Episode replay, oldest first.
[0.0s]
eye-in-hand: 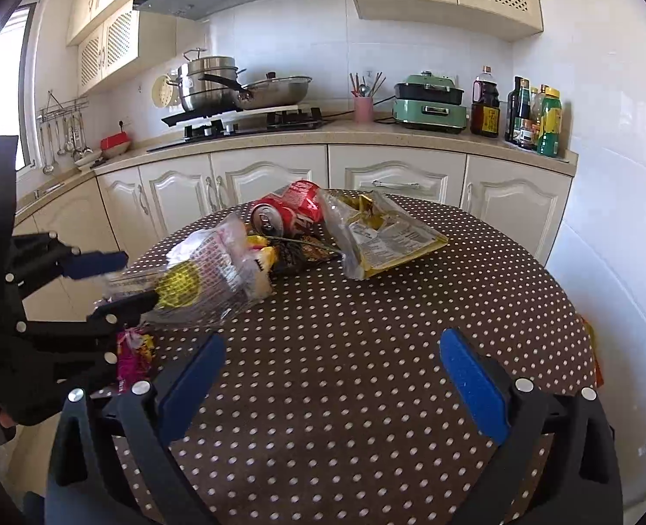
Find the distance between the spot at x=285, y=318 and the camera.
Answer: 228 mm
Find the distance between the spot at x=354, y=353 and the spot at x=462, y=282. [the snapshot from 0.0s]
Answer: 144 mm
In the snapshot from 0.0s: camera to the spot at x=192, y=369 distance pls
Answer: 81 mm
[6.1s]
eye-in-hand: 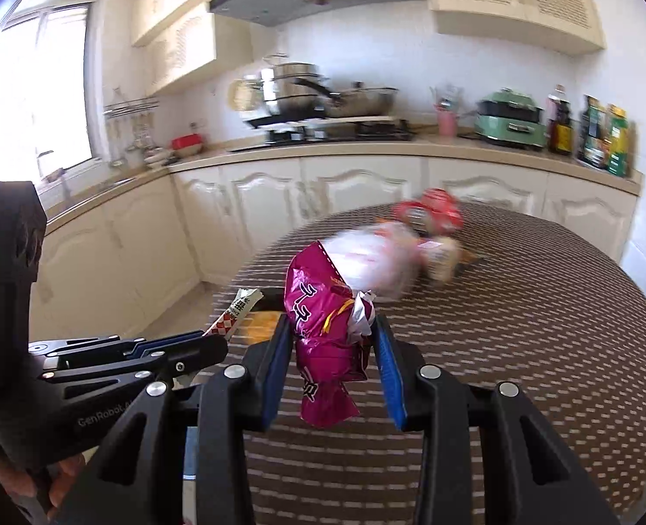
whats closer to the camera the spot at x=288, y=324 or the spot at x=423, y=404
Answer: The spot at x=423, y=404
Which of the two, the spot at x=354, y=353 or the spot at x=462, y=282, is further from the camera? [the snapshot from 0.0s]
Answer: The spot at x=462, y=282
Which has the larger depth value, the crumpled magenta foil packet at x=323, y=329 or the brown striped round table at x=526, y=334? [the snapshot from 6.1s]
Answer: The brown striped round table
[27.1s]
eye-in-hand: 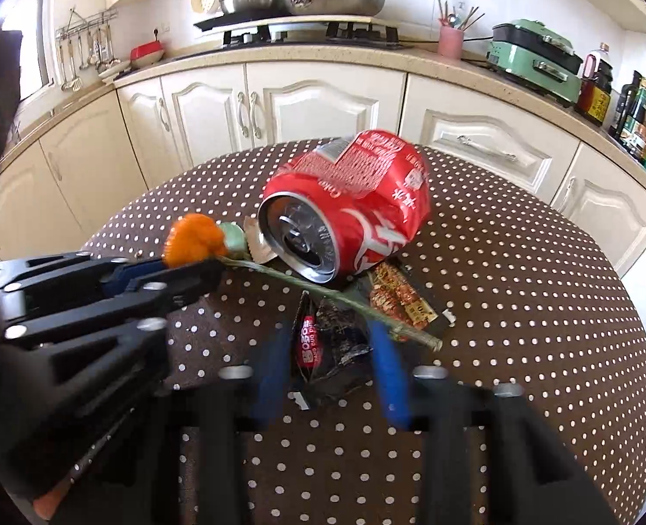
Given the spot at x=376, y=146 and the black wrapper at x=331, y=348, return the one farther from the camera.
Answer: The spot at x=376, y=146
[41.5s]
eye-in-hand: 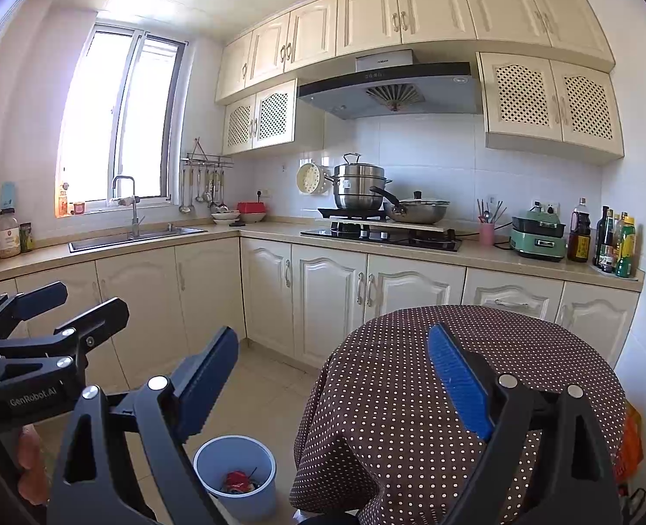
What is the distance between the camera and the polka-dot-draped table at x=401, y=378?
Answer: 358 mm
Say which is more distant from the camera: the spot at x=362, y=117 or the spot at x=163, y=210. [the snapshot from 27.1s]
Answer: The spot at x=362, y=117
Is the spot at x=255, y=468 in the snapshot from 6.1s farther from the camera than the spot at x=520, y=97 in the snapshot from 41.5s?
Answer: No
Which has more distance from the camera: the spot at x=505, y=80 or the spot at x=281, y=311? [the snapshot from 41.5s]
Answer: The spot at x=281, y=311
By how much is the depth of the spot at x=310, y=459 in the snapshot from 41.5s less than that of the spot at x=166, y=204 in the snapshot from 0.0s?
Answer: 598 mm
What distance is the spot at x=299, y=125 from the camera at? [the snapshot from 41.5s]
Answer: 1484 mm
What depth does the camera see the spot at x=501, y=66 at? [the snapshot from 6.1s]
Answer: 727 mm
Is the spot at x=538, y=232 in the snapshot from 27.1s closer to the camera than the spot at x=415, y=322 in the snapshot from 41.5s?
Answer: Yes
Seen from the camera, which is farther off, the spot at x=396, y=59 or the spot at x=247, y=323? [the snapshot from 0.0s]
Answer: The spot at x=396, y=59
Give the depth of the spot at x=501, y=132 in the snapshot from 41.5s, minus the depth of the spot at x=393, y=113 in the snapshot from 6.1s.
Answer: -203 mm
